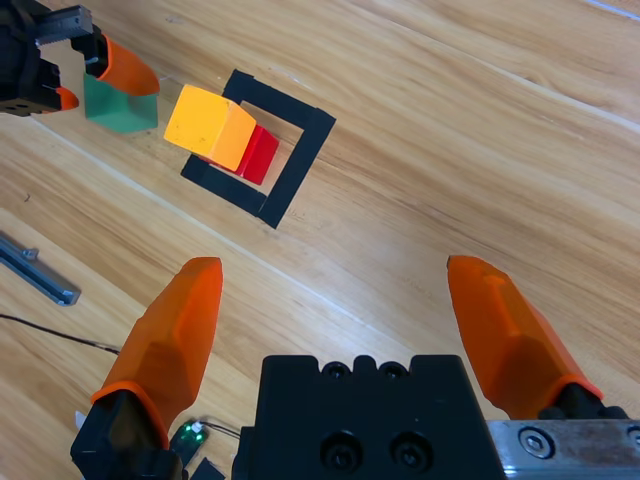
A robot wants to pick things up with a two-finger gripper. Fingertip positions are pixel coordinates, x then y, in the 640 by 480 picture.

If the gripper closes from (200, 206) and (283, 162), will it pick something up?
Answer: No

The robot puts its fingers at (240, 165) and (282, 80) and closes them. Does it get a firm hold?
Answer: No

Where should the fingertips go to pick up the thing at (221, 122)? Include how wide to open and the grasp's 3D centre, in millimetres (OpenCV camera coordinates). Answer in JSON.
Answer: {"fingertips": [[201, 176], [245, 94]], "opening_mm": 67, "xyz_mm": [-70, -82, 283]}

